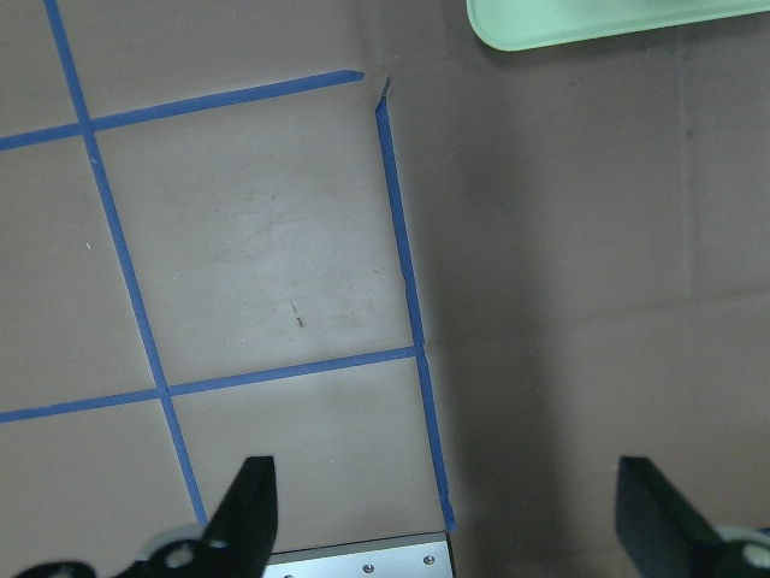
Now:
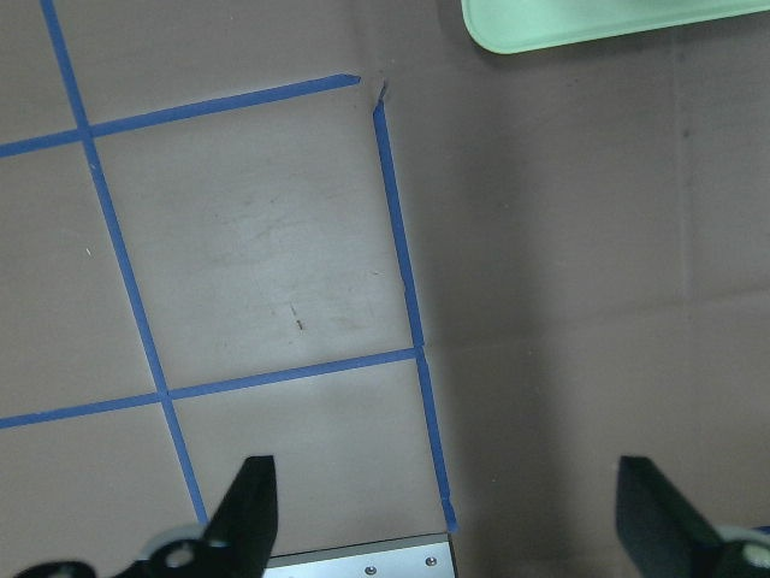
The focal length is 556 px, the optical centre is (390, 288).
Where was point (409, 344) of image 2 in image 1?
[409, 343]
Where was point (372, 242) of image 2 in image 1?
[373, 239]
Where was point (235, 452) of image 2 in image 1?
[234, 450]
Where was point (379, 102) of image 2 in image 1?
[382, 99]
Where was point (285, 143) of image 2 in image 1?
[287, 139]
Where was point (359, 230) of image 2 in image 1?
[360, 227]
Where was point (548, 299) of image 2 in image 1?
[549, 298]
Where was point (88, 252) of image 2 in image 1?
[88, 247]
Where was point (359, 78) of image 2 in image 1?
[361, 75]
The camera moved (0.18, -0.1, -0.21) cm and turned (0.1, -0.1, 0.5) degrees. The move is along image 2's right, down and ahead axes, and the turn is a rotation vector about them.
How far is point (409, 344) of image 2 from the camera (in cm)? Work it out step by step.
Match in image 1: (409, 343)
Lens distortion: small
Corrected for the turn = (409, 343) rotated by (-0.1, 0.1, -0.5) degrees = (410, 344)
Disparity in x = 410 - 409 = 1 px, too small to triangulate
Estimated depth ≈ 50.9 cm
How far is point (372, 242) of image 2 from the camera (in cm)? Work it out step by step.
Match in image 1: (373, 239)
Lens distortion: small
Corrected for the turn = (373, 239) rotated by (-0.1, 0.1, -0.5) degrees = (374, 240)
Disparity in x = 374 - 372 = 2 px, too small to triangulate
Estimated depth ≈ 48.6 cm
